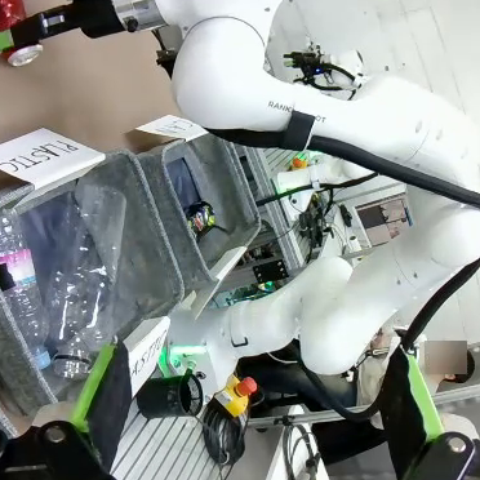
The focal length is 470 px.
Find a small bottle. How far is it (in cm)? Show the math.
Location: (232, 396)
Edge pixels: (226, 407), (251, 377)
Span in pixels = sqrt((251 - 226)^2 + (407 - 377)^2) = 39 px
True span ≈ 9.3 cm
Depth = focal length * true span / span in pixels = 470 * 9.3 / 39 = 112.1 cm
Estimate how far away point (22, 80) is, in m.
0.567
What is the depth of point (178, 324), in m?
0.963
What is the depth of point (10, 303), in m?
0.470
